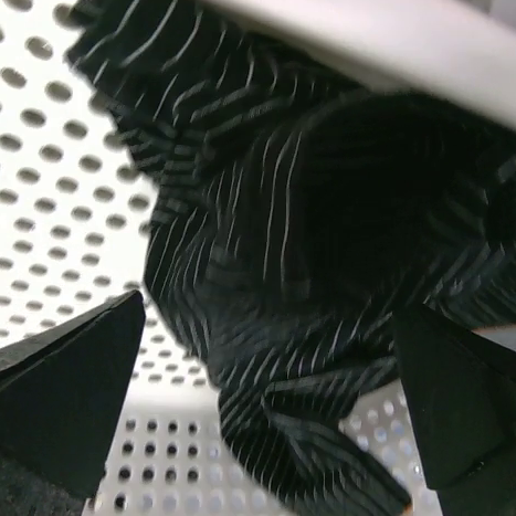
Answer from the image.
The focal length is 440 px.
lateral correction for the white perforated basket at (7, 174) = left
end effector to the white perforated basket at (7, 174) axial (cm) = 2.5
